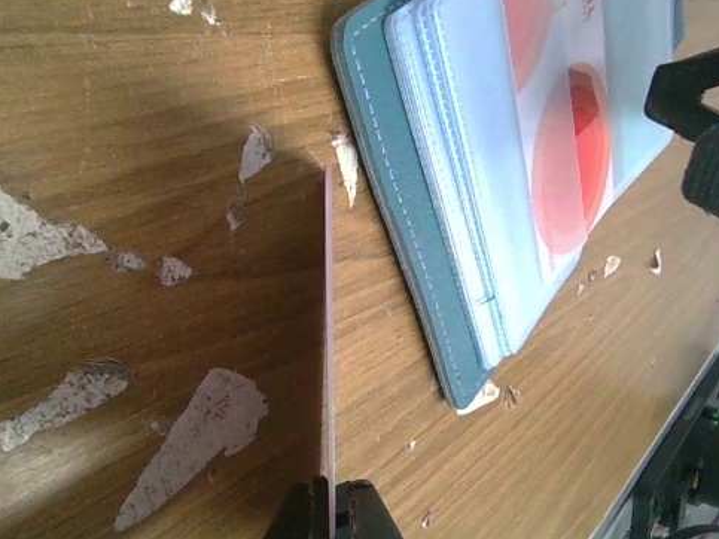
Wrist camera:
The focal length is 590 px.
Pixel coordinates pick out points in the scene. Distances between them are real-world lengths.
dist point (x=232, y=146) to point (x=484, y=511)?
15.1 centimeters.
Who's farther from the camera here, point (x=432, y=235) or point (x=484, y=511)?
Point (x=484, y=511).
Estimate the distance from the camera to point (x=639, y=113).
20.6 centimeters.
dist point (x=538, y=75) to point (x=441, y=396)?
8.7 centimeters.
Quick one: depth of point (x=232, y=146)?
9.9 centimeters.
